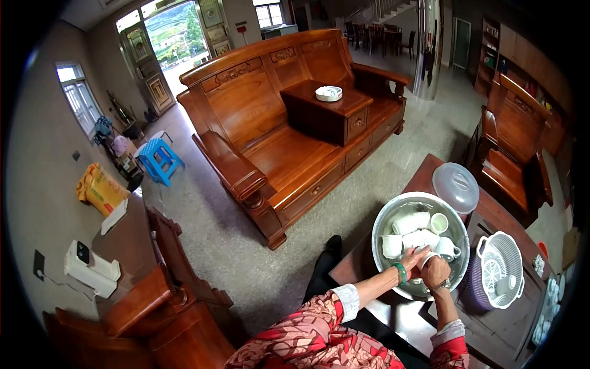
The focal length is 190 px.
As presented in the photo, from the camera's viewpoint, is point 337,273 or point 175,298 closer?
point 337,273

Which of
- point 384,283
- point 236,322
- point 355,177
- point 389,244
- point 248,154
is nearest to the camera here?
point 384,283

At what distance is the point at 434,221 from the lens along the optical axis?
489 millimetres

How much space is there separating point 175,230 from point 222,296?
654mm

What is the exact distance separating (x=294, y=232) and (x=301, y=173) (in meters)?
0.402

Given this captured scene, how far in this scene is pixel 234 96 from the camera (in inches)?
42.37

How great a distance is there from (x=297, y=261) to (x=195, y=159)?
1597 millimetres

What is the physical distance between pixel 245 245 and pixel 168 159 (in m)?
1.582

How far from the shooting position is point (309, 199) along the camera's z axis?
115.2 centimetres

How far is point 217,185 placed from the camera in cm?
164.0

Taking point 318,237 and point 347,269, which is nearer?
point 347,269

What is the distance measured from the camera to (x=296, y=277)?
1046mm

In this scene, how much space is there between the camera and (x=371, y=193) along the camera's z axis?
1.296m

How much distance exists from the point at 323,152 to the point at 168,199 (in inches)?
64.80

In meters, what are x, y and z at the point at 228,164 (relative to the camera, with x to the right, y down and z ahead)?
(-0.375, -0.109, 0.999)

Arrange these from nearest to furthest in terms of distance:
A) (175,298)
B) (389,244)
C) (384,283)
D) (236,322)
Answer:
1. (384,283)
2. (389,244)
3. (175,298)
4. (236,322)

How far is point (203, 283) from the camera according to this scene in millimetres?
968

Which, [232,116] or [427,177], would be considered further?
[232,116]

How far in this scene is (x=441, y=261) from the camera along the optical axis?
1.088 ft

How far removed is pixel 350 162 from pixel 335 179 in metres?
0.164

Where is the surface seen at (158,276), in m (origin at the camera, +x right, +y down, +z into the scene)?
(-0.508, 0.340, 0.502)

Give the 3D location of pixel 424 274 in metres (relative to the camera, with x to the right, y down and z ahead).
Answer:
(0.316, 0.223, 0.348)

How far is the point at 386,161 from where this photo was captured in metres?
1.453
